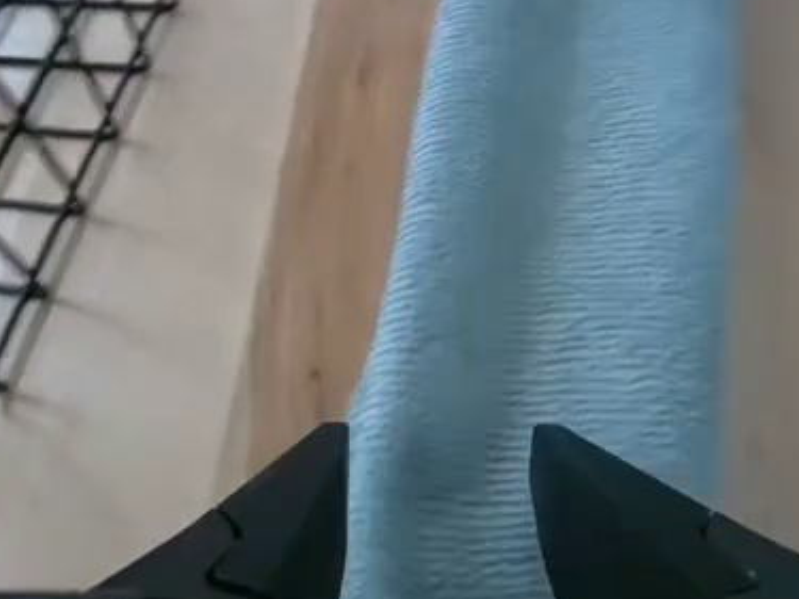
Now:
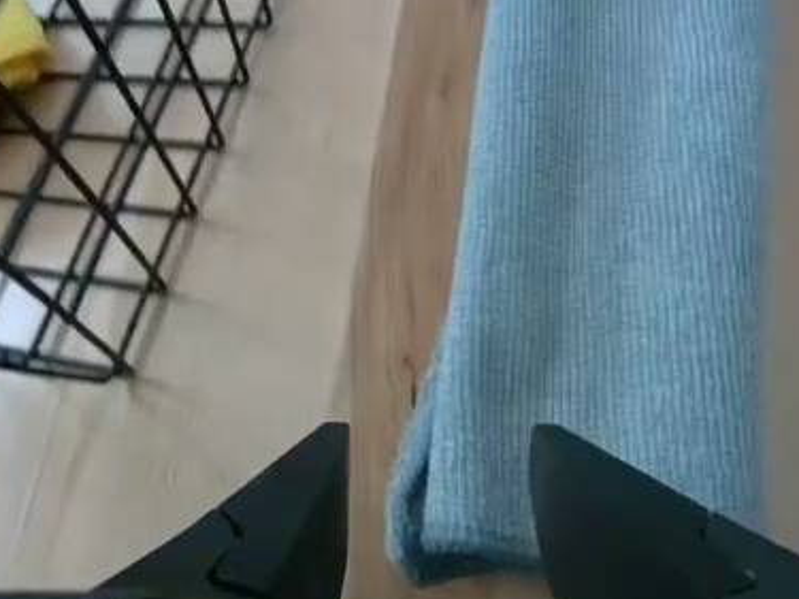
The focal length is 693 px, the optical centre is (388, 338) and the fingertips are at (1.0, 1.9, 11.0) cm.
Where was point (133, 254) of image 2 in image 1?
[7, 253]
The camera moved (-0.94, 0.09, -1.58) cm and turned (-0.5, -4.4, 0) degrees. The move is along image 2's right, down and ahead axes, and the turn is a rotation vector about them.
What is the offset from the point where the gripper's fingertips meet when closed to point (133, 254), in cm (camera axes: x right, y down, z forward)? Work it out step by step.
In image 1: (7, 253)
Lens distortion: small
With the camera's turn undone = (7, 253) rotated by (0.5, 4.4, 0) degrees = (73, 250)
Parallax in x = 73 - 133 = -60 px
Pixels from centre = 73 - 388 = -315 px
Depth = (focal length * move right - pixels from centre * move ahead) / parallax = (693 * (-0.94) - (-315) * (-1.58)) / (-60) = (-651.42 - 497.7) / (-60) = -1149.12 / (-60) = 19.2 cm
Right of the camera = (x - centre x) * depth / focal length = (133 - 388) * 19.2 / 693 = -7.1 cm
Down from the camera = (y - centre y) * depth / focal length = (254 - 338) * 19.2 / 693 = -2.3 cm
From the fingertips = (right, down, depth) - fingertips = (-7.1, -2.3, 19.2) - (1.0, 1.9, 11.0) = (-8.1, -4.2, 8.2) cm
Between the fingers? no
